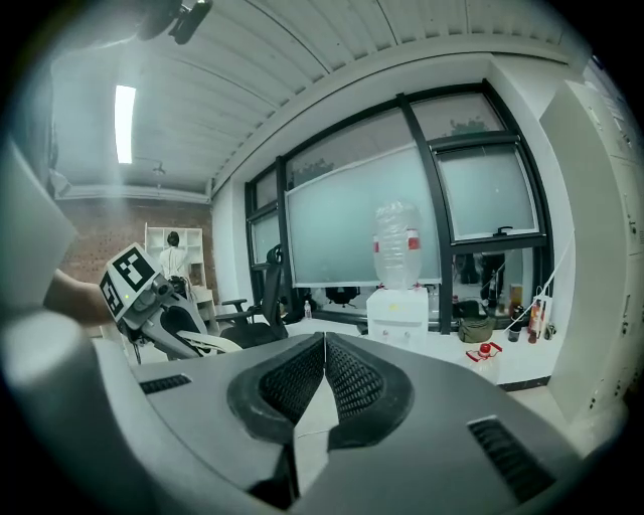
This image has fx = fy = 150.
Between the spot at (x=407, y=263) and the spot at (x=440, y=259), the lens is nearest to the spot at (x=407, y=263).
The depth of the spot at (x=347, y=279) is 1.53 m.
The spot at (x=219, y=174) is at a depth of 2.30 m.
Weighing the spot at (x=387, y=190) against the spot at (x=225, y=279) for camera distance, the nearer is the spot at (x=387, y=190).
